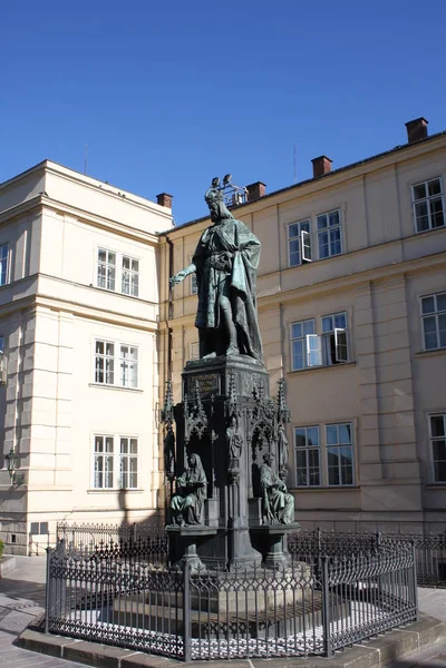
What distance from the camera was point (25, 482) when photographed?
22.7 metres

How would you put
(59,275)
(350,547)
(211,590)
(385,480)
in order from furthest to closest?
(59,275) → (385,480) → (350,547) → (211,590)

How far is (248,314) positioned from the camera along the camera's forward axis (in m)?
10.6

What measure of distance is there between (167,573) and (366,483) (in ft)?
43.7

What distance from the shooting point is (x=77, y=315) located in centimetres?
2548

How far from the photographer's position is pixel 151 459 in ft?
88.3

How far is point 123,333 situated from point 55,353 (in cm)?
342

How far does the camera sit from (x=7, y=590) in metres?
15.0

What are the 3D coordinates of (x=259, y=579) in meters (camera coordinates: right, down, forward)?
(0.45, 3.03, 8.76)

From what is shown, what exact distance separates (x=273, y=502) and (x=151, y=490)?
1761 centimetres

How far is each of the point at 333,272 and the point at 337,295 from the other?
788 mm

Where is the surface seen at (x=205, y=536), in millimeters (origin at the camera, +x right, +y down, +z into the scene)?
(-229, 2682, 9430)

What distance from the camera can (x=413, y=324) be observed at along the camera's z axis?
21047mm

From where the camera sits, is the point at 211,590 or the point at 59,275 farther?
the point at 59,275

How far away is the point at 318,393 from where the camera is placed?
22.7 meters

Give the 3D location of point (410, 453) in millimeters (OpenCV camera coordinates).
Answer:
(5331, 3401, 20188)

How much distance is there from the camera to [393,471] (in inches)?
805

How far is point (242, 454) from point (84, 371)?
53.8 feet

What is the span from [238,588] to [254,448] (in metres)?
2.58

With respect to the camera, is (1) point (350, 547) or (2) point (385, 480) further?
(2) point (385, 480)

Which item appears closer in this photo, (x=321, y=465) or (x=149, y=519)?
(x=321, y=465)

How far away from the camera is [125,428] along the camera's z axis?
2631 cm

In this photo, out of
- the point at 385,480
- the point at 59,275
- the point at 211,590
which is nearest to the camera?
the point at 211,590
